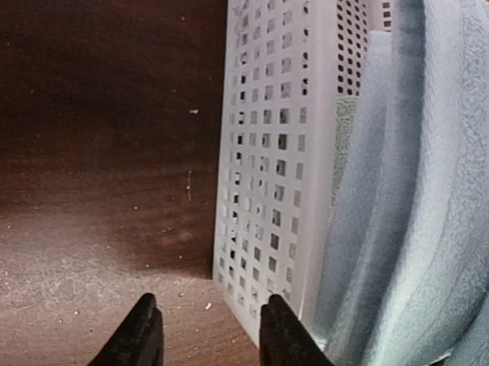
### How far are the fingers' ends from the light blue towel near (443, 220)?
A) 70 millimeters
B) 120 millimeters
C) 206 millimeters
A) 70 millimeters

